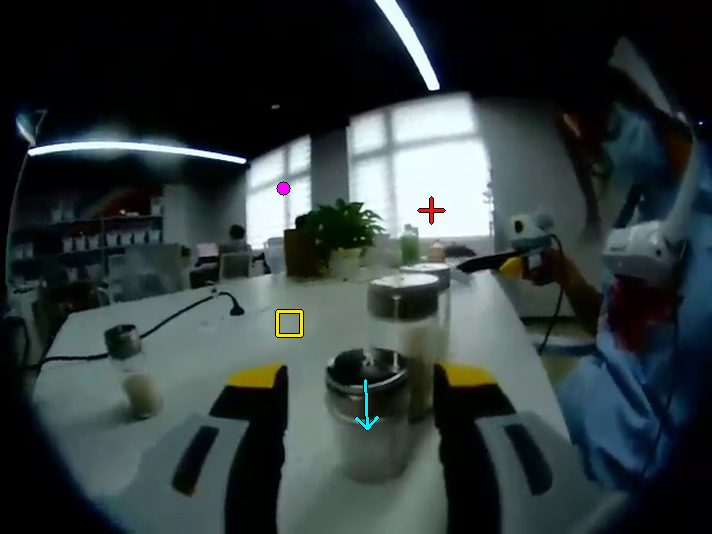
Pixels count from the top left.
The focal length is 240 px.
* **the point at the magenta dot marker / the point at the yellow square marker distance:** 3.59 m
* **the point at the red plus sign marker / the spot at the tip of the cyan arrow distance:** 2.59 m
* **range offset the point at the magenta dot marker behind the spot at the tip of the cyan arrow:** 3.46 m
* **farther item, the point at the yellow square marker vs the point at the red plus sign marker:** The point at the red plus sign marker
